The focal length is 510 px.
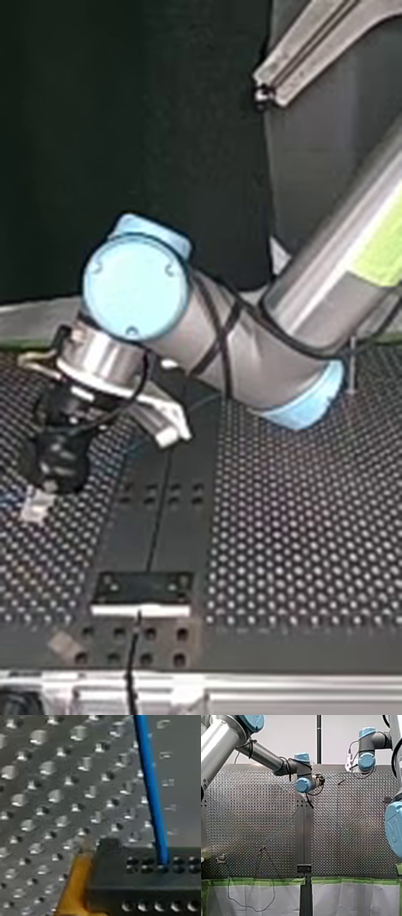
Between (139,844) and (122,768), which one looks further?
(139,844)

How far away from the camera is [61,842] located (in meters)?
0.31

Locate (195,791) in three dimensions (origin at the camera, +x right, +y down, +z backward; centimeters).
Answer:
(5.4, -1.4, -28.8)

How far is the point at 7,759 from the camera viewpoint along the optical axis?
0.889 ft

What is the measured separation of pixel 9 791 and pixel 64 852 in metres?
0.06

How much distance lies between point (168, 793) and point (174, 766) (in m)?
0.02

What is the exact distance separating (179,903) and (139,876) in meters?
0.01

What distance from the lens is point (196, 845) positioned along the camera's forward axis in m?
0.32

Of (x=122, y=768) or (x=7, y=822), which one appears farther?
(x=7, y=822)

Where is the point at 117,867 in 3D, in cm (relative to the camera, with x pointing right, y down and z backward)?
(0.4, 1.2, -11.9)

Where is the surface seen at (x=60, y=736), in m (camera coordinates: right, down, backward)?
(-0.020, -0.040, -0.261)

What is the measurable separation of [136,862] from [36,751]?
0.16 m

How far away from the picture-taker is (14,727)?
0.845ft

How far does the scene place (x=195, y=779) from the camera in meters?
0.28

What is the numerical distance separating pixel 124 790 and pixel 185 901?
18.2 cm

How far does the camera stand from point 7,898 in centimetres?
35.0

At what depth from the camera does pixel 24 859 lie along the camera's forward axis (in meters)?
0.33

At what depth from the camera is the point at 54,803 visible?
292 millimetres

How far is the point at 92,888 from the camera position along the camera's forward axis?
113mm
